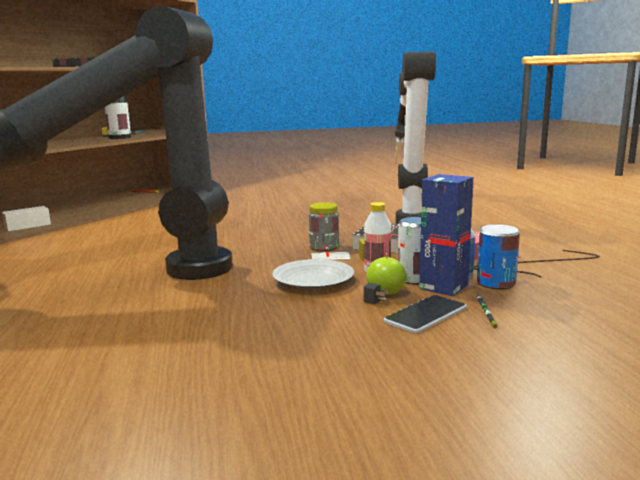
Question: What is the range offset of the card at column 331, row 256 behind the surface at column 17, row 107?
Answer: 29.6 cm

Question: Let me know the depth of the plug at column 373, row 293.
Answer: 101.4 cm

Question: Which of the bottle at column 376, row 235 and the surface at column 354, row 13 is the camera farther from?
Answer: The surface at column 354, row 13

